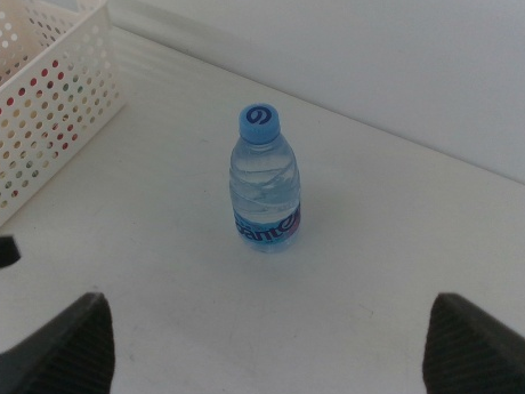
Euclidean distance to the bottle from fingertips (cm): 31
